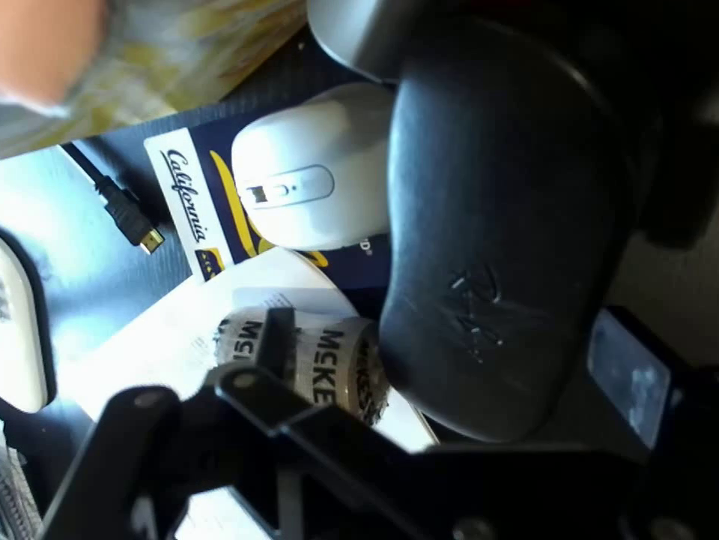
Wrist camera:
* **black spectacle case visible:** yes
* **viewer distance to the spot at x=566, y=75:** 4.6 inches
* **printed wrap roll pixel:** x=333, y=353
